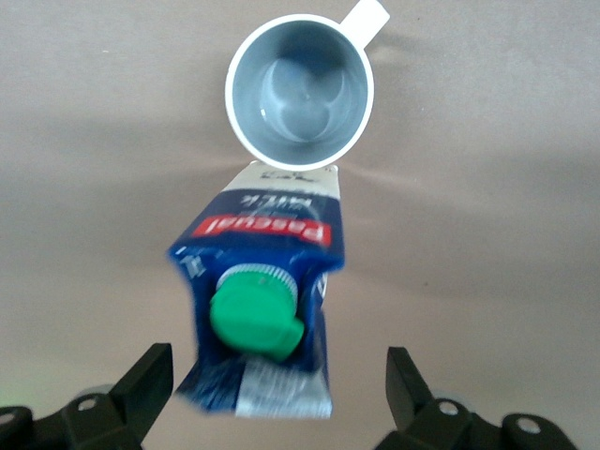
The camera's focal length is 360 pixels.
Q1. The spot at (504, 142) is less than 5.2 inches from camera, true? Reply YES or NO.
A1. NO

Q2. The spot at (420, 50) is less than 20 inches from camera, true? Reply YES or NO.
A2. YES

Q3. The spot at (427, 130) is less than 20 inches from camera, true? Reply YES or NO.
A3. YES

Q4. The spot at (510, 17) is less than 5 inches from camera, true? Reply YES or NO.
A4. NO

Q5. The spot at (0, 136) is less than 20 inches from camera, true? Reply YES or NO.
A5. YES

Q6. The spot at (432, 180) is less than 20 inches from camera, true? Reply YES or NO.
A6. YES

